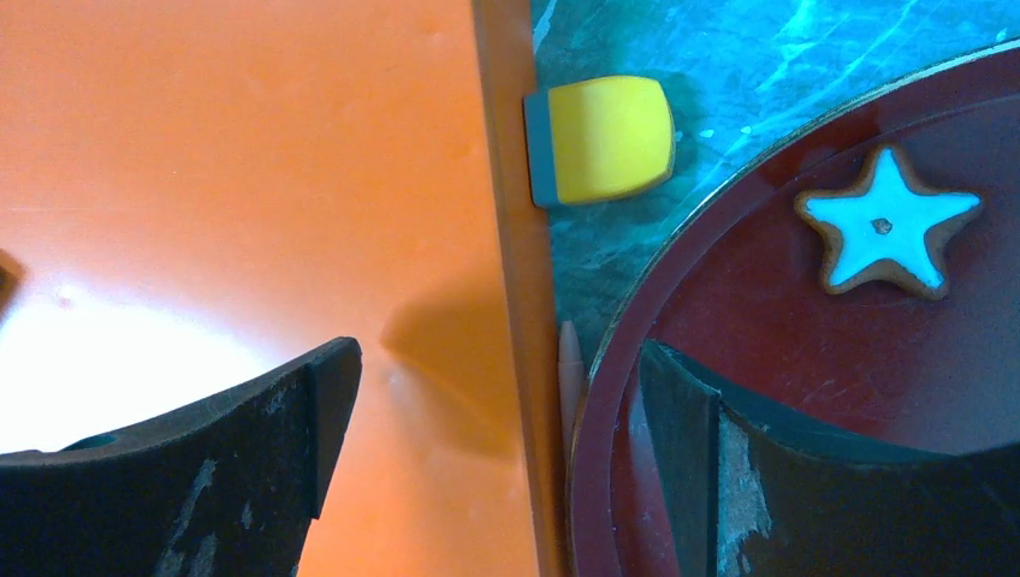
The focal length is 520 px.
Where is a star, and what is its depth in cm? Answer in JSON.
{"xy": [887, 221], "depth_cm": 15.9}
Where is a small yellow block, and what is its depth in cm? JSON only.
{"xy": [610, 119], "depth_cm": 18.4}
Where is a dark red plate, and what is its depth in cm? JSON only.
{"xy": [890, 363], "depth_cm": 17.1}
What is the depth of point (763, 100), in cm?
18.4
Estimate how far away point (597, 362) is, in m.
0.197
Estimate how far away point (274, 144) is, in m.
0.162
